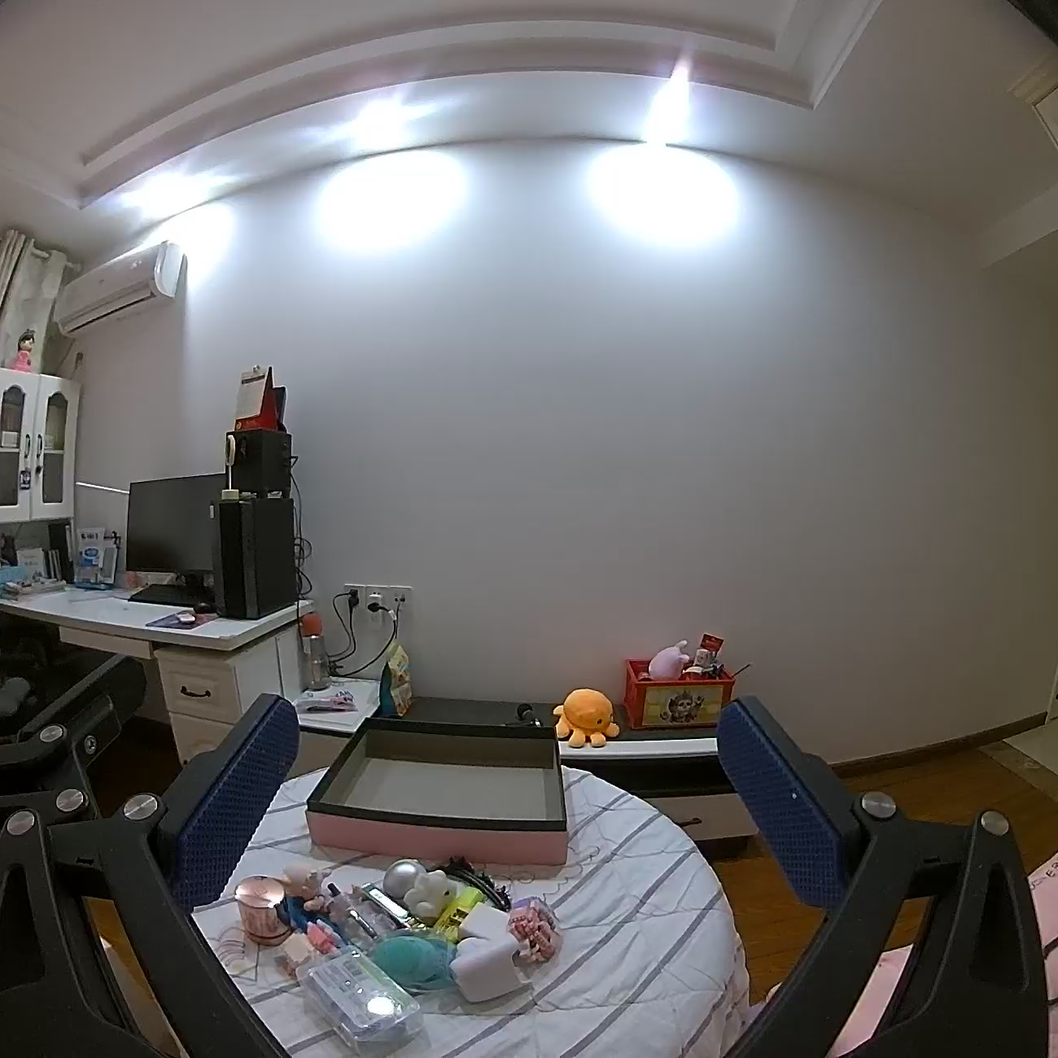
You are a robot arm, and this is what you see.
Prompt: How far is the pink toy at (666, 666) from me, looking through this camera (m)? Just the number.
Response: 1.489

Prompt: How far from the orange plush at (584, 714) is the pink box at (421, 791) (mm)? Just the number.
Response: 865

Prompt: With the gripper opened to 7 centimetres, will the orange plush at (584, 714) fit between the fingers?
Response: no

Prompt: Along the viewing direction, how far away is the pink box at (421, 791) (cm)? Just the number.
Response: 60.1

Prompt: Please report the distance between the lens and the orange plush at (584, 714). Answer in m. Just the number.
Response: 1.384

